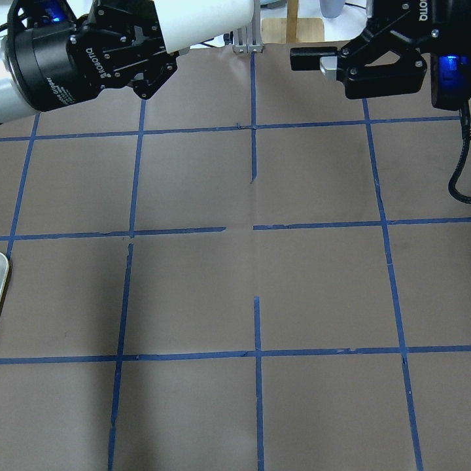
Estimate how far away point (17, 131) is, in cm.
100.8
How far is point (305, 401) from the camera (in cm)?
74.7
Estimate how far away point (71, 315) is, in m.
0.831
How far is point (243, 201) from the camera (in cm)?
90.7
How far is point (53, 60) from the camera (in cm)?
41.2
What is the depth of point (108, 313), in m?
0.829
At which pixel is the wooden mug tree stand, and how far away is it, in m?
(293, 29), 1.169 m
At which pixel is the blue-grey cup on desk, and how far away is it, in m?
(331, 8), 1.190 m
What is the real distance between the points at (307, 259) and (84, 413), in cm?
46.8
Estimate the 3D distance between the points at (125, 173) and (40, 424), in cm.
49.1
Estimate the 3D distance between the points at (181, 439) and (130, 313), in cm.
23.4
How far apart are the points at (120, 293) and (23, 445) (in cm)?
28.7
